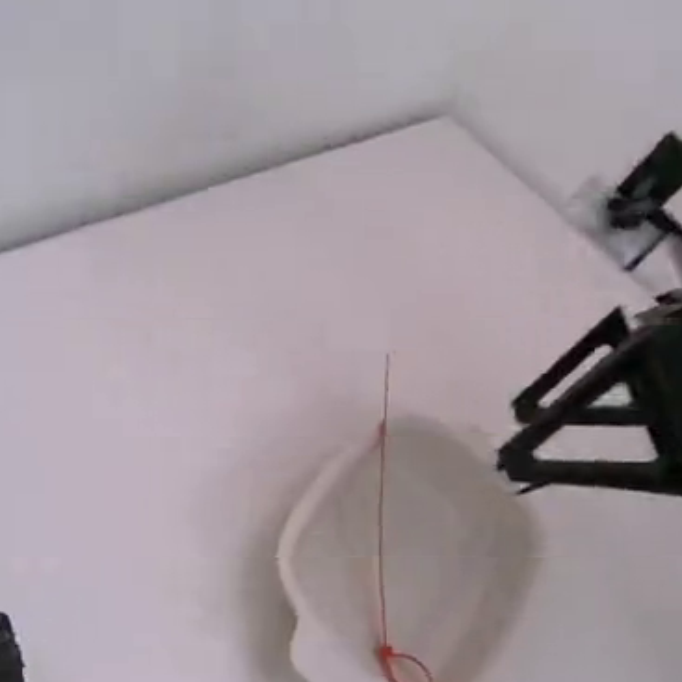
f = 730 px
Q1. How far is the shallow white dish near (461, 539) displaced sideways from the gripper fingers? I need it in cm.
A1. Right: 6.0 cm

Q2. How much does the wrist need to advance for the fingertips to be even with the shallow white dish? I need it in cm.
A2. 32.8 cm

